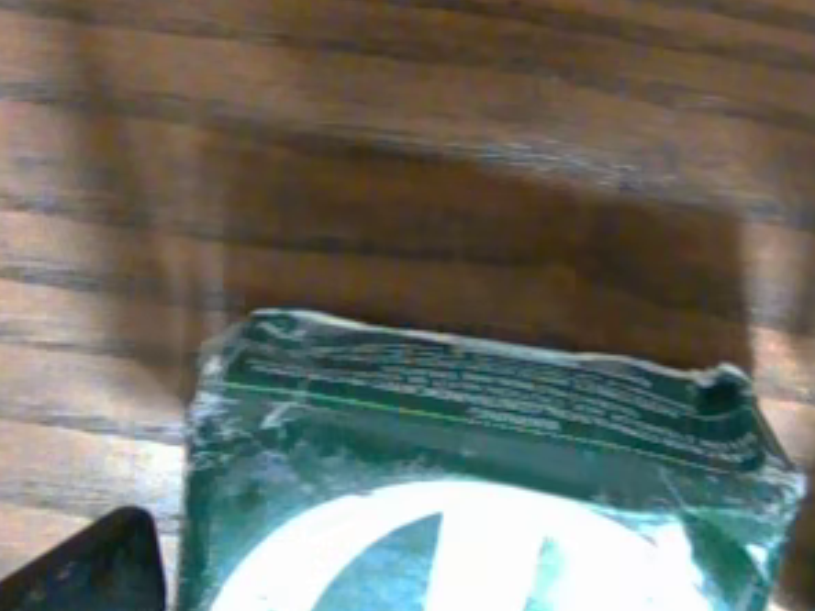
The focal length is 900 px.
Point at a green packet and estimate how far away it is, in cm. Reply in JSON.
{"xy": [491, 516], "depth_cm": 8.5}
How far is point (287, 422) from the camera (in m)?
0.084
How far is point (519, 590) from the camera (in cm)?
8.7
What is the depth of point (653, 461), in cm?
8.7
